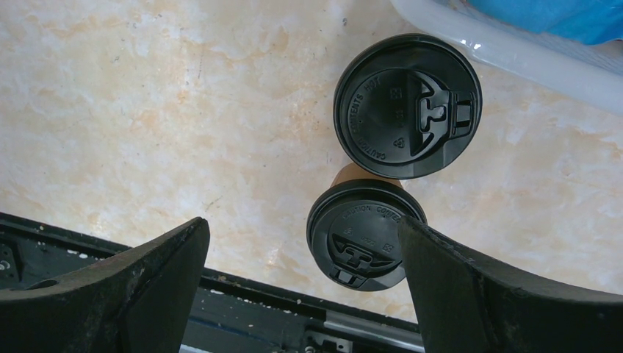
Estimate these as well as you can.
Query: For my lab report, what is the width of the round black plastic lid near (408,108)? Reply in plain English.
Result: In reality, the round black plastic lid near (408,108) is 8.5cm wide.
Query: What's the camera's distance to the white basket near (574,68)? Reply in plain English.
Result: The estimated depth of the white basket near (574,68) from the camera is 16.2cm.
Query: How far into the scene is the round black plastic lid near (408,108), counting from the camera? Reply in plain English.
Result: The z-distance from the camera to the round black plastic lid near (408,108) is 18.7cm.
